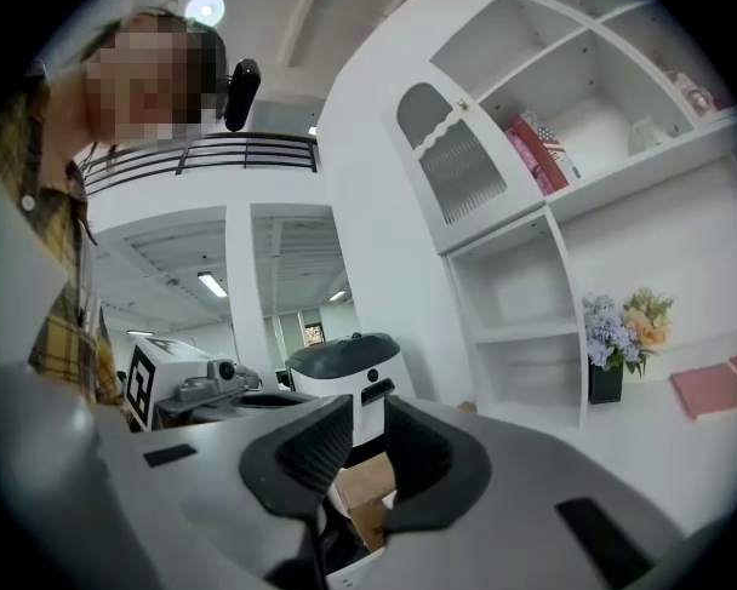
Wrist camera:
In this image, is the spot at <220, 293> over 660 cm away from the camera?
No.

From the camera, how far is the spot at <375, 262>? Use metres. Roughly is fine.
About 1.23 m.

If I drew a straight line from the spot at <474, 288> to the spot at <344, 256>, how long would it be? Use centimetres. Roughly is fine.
About 129 cm.

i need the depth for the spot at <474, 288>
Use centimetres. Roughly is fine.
About 50 cm.

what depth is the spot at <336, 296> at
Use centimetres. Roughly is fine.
About 512 cm.

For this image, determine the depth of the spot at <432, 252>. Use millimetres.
About 815 mm.

